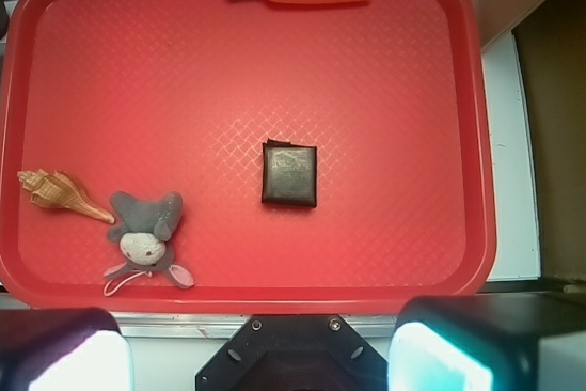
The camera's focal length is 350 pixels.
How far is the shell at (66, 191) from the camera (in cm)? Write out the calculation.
Real size ≈ 2.6 cm
Edges: (63, 208), (70, 178)
Size in the image = √((70 - 63)² + (208 - 178)²) = 31 px
Distance = focal length × real size / size in the image = 350 × 2.6 / 31 = 29.4 cm
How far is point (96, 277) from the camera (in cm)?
29.7
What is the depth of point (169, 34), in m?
0.319
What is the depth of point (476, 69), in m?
0.289
